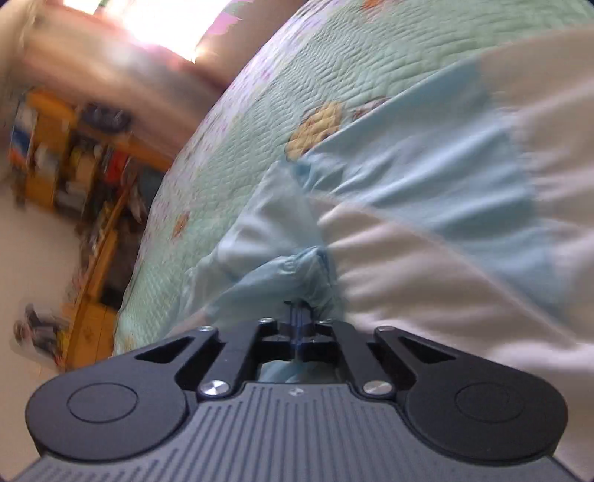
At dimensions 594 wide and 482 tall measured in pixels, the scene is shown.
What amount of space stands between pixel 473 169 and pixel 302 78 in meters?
0.351

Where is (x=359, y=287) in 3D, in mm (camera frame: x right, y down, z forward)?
(30, 23, 133)

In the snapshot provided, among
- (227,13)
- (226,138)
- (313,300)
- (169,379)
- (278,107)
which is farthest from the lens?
(227,13)

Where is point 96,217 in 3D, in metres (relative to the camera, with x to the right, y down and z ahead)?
(-1.758, -0.214, 1.964)

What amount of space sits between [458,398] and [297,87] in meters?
0.416

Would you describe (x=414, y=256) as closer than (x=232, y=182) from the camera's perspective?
Yes

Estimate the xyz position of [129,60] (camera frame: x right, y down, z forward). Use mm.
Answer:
(-1282, -1378, 1482)

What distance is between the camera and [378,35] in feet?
0.780

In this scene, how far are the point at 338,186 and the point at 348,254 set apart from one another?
0.178ft

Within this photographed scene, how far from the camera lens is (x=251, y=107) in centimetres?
58.7

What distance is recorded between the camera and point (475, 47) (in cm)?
12.1

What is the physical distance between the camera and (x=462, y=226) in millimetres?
101

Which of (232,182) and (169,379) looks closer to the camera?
(169,379)

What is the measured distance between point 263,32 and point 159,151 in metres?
1.235

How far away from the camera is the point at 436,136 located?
12.9 cm

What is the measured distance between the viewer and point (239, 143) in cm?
49.3

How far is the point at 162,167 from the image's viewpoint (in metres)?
1.886

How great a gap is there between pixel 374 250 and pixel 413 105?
0.327ft

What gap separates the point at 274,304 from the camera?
147 mm

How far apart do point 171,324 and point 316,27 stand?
68.0 cm

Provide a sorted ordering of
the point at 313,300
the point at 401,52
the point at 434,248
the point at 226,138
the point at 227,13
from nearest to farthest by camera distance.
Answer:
the point at 434,248 → the point at 313,300 → the point at 401,52 → the point at 226,138 → the point at 227,13

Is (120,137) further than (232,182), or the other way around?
(120,137)

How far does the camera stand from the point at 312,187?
7.98 inches
